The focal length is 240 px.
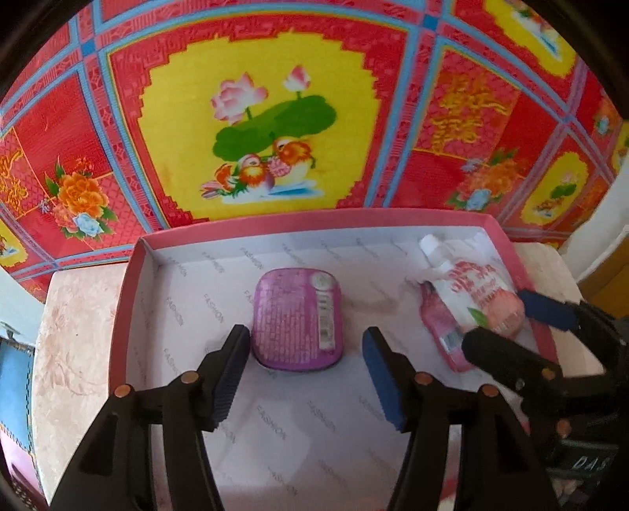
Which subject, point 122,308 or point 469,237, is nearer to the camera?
point 122,308

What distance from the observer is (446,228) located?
17.0cm

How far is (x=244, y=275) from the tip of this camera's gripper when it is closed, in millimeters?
54

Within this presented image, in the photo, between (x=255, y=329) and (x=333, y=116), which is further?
(x=255, y=329)

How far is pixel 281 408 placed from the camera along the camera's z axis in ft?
0.368

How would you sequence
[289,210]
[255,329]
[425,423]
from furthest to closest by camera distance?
[289,210] > [255,329] > [425,423]

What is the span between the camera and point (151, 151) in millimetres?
93

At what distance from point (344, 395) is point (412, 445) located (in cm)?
7.4

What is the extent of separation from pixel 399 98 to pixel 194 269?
0.527ft

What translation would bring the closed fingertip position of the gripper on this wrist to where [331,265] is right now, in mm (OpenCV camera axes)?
(19, -36, 31)

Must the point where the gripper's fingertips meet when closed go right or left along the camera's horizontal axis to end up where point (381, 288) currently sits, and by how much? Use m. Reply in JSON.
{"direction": "right", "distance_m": 0.052}

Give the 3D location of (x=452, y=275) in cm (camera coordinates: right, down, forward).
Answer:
(9.2, 0.5, 12.7)

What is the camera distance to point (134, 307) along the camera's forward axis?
0.117 m

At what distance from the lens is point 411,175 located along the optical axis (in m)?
0.129

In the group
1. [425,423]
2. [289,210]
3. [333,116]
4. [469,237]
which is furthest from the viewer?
[469,237]

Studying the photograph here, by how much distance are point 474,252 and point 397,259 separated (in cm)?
8.5

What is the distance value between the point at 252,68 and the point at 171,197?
0.283 feet

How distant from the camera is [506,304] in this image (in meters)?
0.116

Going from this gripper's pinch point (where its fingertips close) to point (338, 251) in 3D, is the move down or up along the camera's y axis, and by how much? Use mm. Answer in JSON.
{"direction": "up", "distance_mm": 45}

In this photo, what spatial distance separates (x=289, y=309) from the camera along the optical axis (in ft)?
0.410

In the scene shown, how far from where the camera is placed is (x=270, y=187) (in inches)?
5.07

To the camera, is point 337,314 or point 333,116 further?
point 337,314

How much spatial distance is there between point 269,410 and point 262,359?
0.101 feet

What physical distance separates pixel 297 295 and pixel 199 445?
0.092 m

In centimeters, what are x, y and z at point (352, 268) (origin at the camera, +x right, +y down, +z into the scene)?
(3.3, 0.1, 16.1)

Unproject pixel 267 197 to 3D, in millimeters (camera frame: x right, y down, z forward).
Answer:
(-21, -40, 135)

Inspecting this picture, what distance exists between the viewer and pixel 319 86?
82 mm
